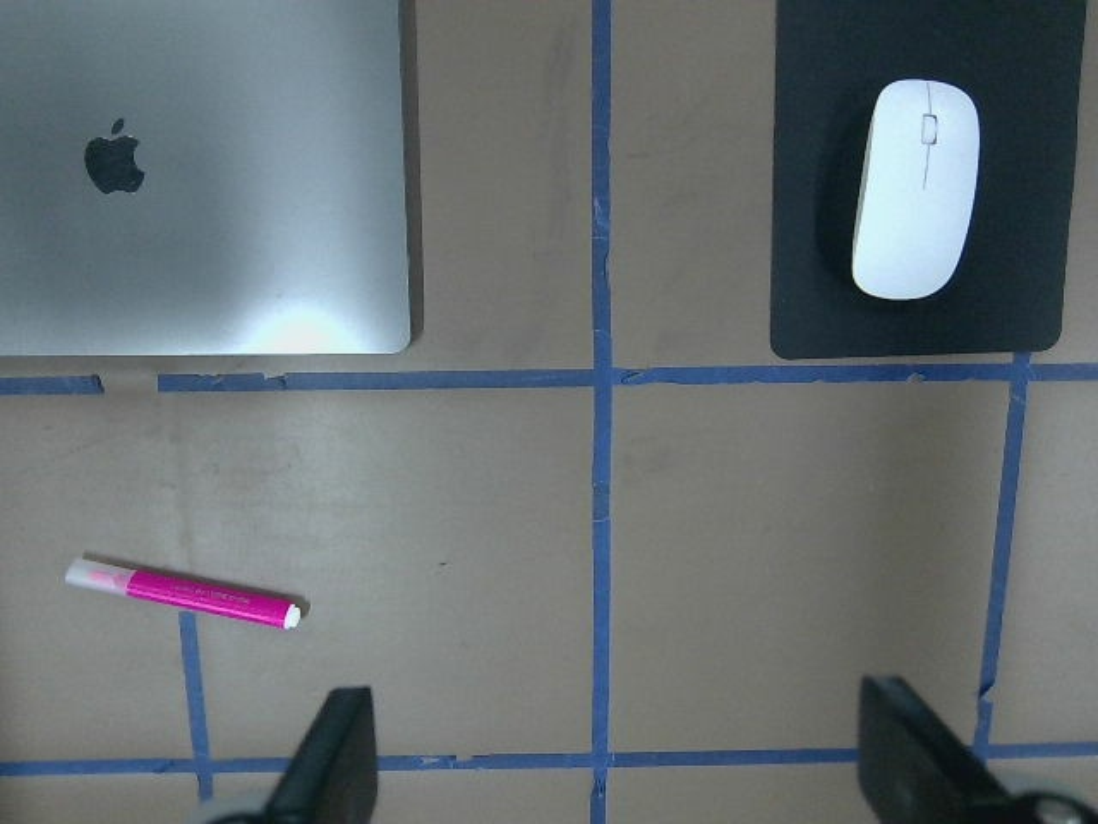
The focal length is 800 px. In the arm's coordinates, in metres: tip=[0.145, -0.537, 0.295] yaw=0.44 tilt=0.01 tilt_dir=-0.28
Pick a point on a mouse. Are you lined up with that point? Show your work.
Mouse: pixel (917, 191)
Going straight down, the gripper lands at: (569, 450)
Gap right in the image: about 0.182 m
Gap up in the image: about 0.137 m
Image right, in the arm's axes = (cos(yaw), sin(yaw)) = (cos(0.44), sin(0.44)) = (0.905, 0.426)
Image up, in the arm's axes = (-sin(yaw), cos(yaw)) = (-0.426, 0.905)
Move = gap right * image right + gap up * image up = 0.182 * (0.905, 0.426) + 0.137 * (-0.426, 0.905) = (0.106, 0.202) m
New position = tip + move = (0.145, -0.537) + (0.106, 0.202) = (0.251, -0.335) m
Distance to move = sqrt(0.106^2 + 0.202^2) = 0.228 m
Lined up (within 0.02 m)? 0.228 >= 0.02, so no
